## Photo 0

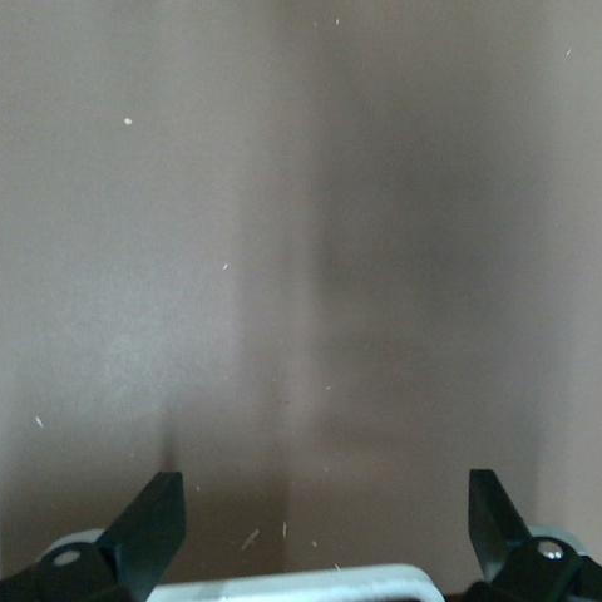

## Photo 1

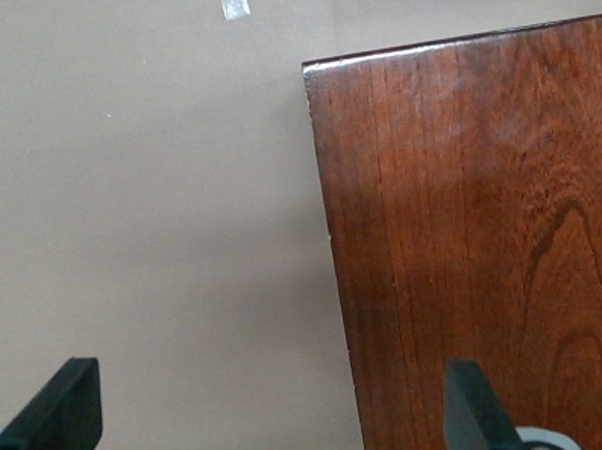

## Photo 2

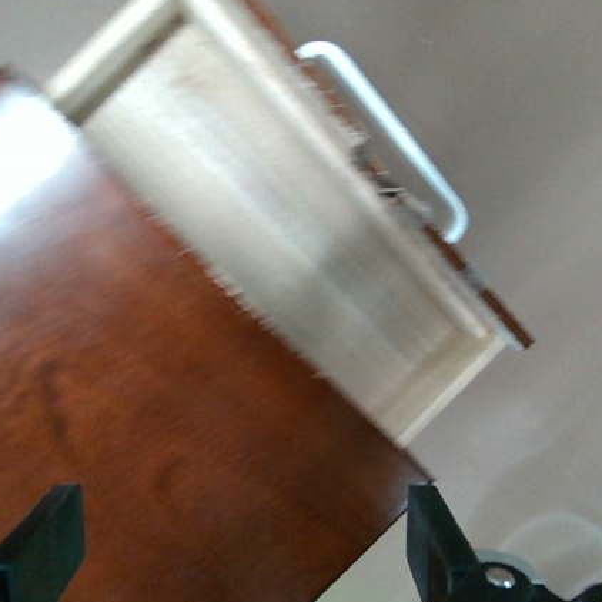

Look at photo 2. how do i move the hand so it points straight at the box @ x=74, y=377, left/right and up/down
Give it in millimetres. Roughly 100 mm to the left and 8 mm up.
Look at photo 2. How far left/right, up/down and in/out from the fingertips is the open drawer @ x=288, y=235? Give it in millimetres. Move 17 mm to the right, 86 mm up and 240 mm forward.
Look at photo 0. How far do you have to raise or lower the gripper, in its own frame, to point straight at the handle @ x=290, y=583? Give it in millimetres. The handle @ x=290, y=583 is 53 mm down.
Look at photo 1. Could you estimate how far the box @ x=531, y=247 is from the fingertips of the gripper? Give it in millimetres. It measures 265 mm.
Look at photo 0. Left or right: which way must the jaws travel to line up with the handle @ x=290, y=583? Left for the handle @ x=290, y=583.
